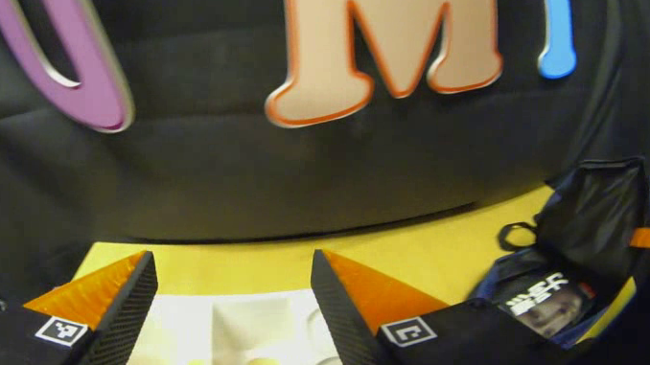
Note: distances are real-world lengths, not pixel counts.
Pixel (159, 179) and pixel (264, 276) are 25.6cm apart.
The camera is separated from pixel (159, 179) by 37.3cm.
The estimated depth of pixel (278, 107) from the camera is 30.0cm.
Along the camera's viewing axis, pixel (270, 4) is 23.7cm out.
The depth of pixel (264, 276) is 49.8cm.
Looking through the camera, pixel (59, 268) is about 43.1cm away.
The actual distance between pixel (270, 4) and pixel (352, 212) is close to 37.5cm.
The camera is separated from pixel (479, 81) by 35.3cm.
